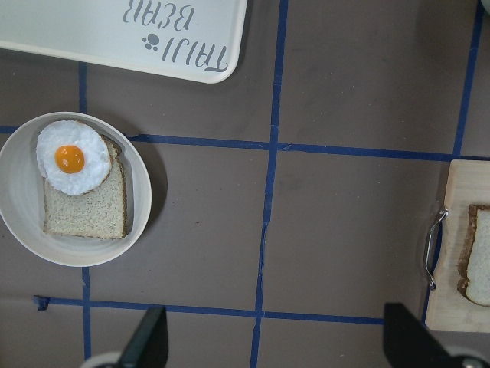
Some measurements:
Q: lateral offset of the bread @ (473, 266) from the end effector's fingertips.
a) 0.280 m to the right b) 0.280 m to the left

a) 0.280 m to the right

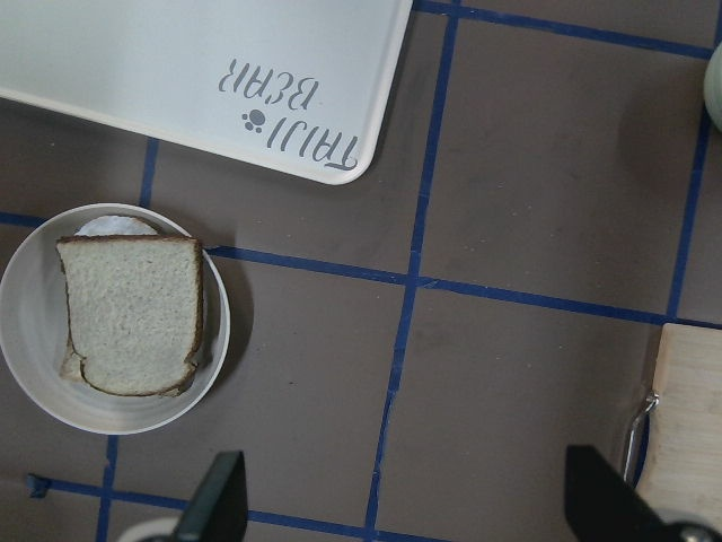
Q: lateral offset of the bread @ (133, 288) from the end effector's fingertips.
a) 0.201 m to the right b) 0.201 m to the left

b) 0.201 m to the left

